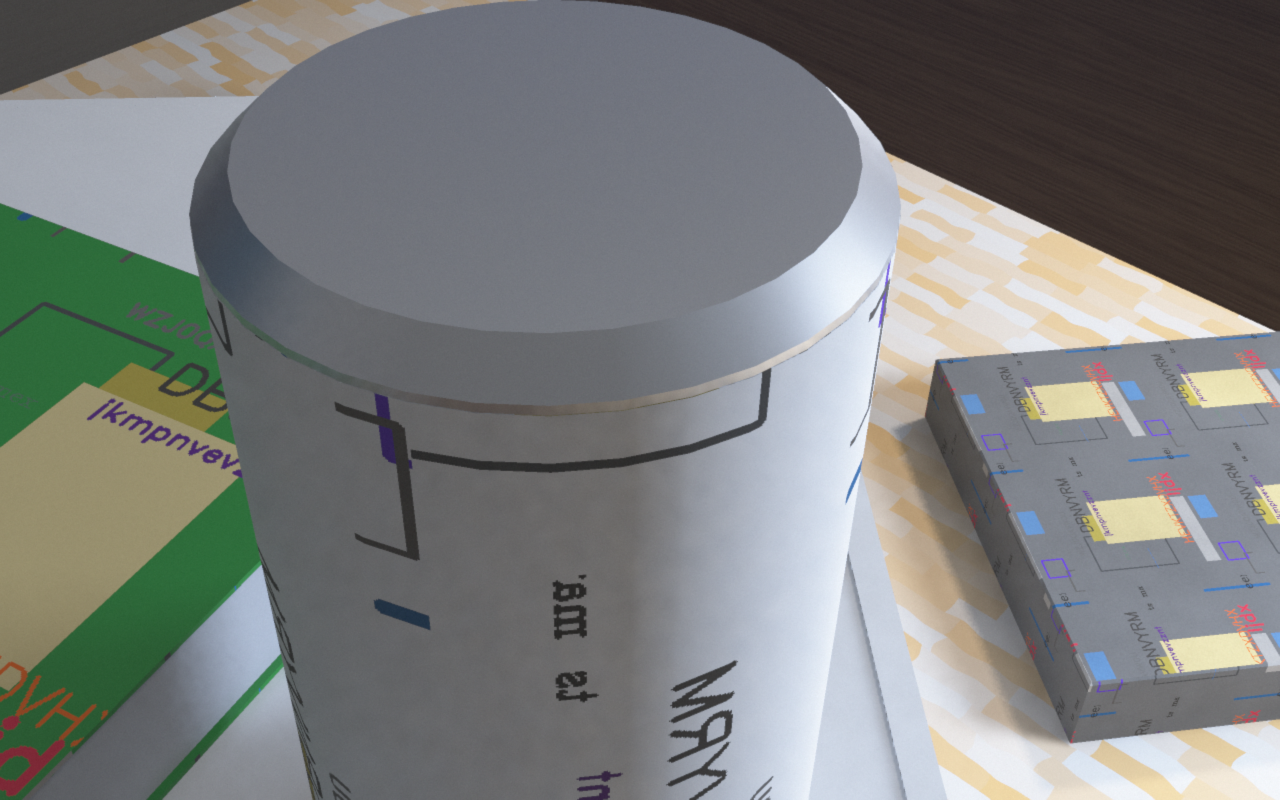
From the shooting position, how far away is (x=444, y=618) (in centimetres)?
13.2

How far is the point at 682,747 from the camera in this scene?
0.148 meters

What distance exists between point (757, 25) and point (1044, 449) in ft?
7.621

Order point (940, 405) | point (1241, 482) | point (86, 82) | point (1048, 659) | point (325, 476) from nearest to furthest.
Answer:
point (325, 476), point (1048, 659), point (1241, 482), point (940, 405), point (86, 82)

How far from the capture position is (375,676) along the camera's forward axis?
0.468ft

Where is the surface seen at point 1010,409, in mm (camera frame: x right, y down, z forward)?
(146, 4, 584)

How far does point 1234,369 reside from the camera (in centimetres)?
60.5

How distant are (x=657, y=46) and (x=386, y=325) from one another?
51 millimetres

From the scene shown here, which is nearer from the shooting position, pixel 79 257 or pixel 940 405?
pixel 79 257

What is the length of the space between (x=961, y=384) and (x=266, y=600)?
0.408 meters

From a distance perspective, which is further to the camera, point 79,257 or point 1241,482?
point 1241,482

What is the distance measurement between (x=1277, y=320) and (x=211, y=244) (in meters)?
2.196

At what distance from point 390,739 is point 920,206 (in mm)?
641

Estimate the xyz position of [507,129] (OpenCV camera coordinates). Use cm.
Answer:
(-1.2, -2.5, 13.8)

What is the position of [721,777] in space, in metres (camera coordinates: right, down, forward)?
(0.009, 0.040, 0.155)

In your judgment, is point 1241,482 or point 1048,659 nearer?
point 1048,659

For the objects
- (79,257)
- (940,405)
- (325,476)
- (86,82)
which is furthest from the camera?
(86,82)

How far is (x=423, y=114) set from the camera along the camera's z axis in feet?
0.459

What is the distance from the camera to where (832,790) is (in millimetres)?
227

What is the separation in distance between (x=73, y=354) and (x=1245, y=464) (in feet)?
1.466

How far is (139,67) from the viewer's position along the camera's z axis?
33.36 inches

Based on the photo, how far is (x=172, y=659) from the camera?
0.712 ft

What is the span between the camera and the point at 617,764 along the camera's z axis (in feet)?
0.479
